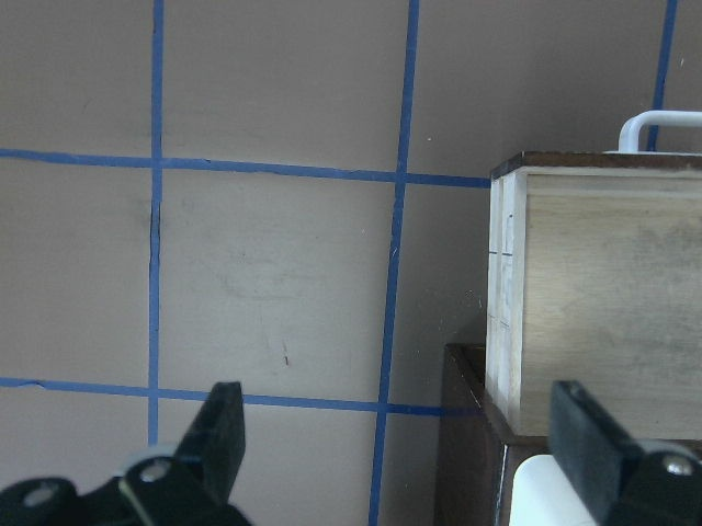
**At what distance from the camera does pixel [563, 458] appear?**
about 0.132 meters

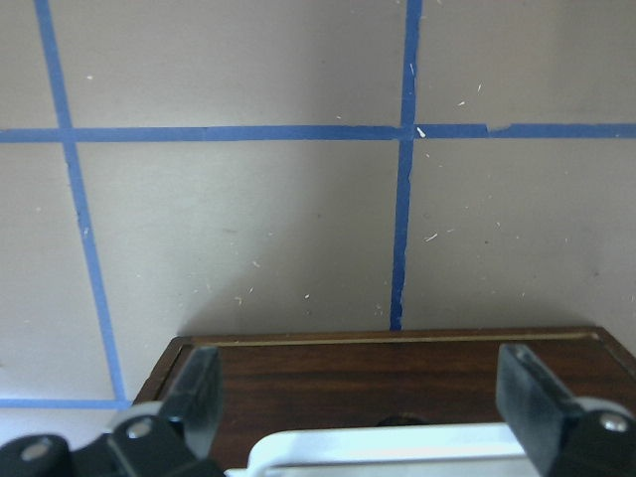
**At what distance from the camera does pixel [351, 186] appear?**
about 0.337 meters

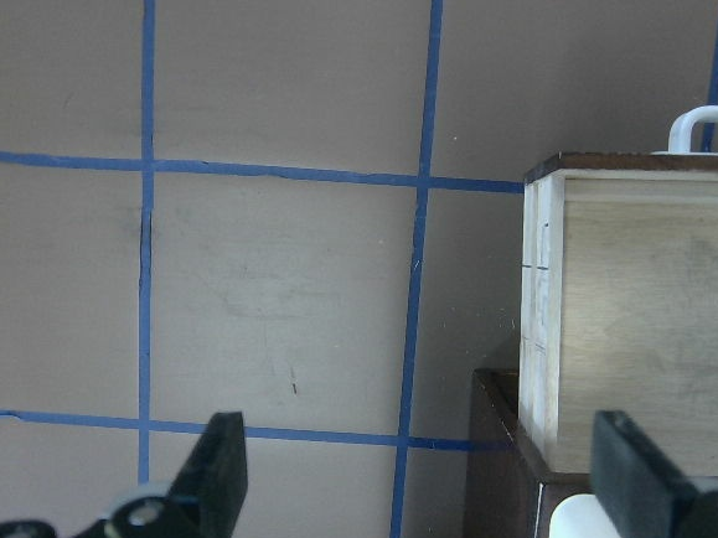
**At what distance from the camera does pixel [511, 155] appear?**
about 0.496 meters

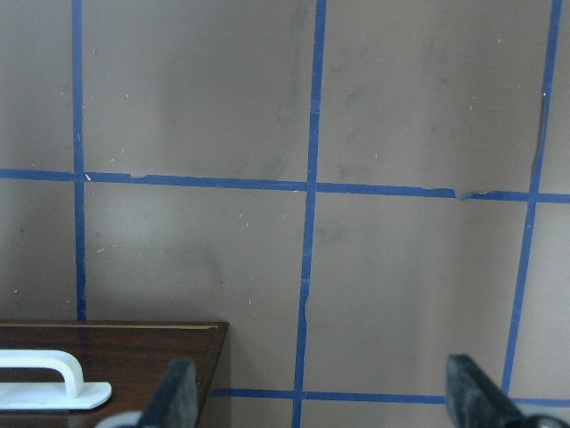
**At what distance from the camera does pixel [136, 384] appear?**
about 0.355 meters

